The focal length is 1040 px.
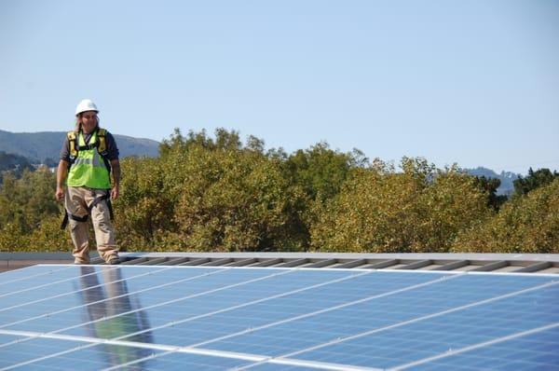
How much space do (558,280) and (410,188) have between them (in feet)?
166

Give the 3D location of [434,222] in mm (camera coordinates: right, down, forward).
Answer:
(8416, 1997, 56500)

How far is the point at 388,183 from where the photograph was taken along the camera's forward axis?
59781mm

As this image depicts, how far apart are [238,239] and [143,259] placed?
4406 cm

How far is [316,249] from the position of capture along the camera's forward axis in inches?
2405

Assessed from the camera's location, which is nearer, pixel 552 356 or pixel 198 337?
pixel 552 356

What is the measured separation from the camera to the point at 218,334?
26.0 feet

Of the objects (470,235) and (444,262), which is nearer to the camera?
(444,262)

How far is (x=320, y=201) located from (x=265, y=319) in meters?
58.6

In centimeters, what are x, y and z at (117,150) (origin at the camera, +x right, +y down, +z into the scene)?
(-223, -48, 1438)

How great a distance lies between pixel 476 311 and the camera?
7.38 meters

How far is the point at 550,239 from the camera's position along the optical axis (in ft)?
159

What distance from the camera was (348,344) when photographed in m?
6.95

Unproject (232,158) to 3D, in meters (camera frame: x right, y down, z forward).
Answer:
(-2.91, -1.64, 64.31)

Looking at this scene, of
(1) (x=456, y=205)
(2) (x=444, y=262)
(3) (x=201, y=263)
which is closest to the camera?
(2) (x=444, y=262)

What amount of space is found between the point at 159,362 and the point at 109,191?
801cm

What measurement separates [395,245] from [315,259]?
42579 millimetres

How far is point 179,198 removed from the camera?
61156 mm

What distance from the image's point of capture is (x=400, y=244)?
54.8 metres

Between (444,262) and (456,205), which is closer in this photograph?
(444,262)

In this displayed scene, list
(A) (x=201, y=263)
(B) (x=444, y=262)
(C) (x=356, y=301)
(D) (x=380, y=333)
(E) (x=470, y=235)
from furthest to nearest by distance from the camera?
(E) (x=470, y=235), (A) (x=201, y=263), (B) (x=444, y=262), (C) (x=356, y=301), (D) (x=380, y=333)

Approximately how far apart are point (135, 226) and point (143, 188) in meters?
2.59

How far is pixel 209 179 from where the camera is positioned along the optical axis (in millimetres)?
62219
